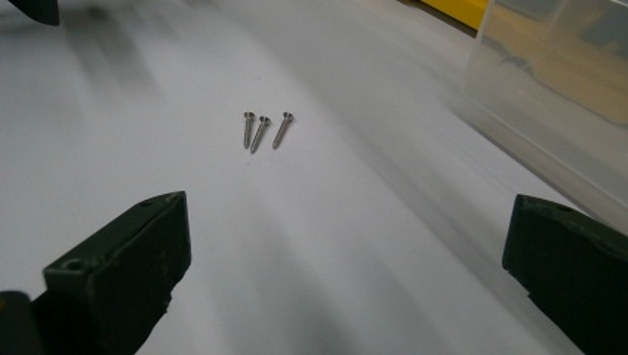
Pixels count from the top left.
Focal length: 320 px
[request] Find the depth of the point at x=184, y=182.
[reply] around 17.6 cm
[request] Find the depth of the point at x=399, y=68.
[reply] around 21.6 cm
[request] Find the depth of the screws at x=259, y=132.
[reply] around 18.9 cm
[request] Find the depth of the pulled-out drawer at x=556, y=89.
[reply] around 19.1 cm
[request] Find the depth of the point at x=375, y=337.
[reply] around 12.6 cm
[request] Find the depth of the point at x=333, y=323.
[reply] around 13.0 cm
